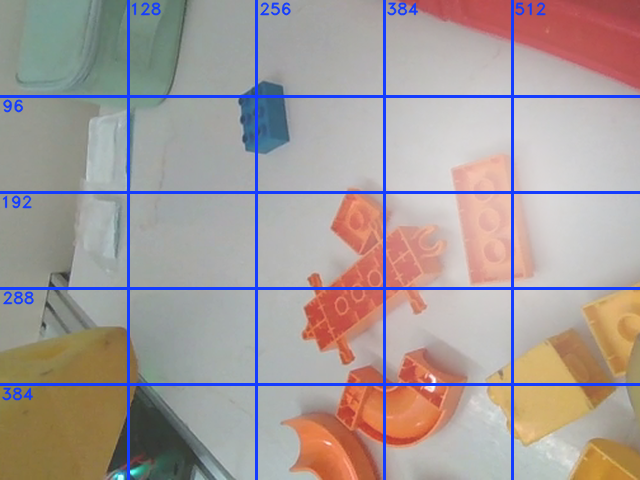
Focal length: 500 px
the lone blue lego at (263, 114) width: 1.4 in.
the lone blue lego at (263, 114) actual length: 2.1 in.
